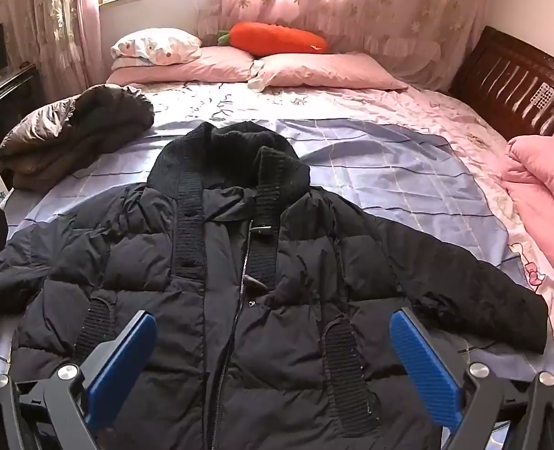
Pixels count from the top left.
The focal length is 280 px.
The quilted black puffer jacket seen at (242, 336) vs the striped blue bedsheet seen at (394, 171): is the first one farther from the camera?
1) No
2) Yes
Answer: 1
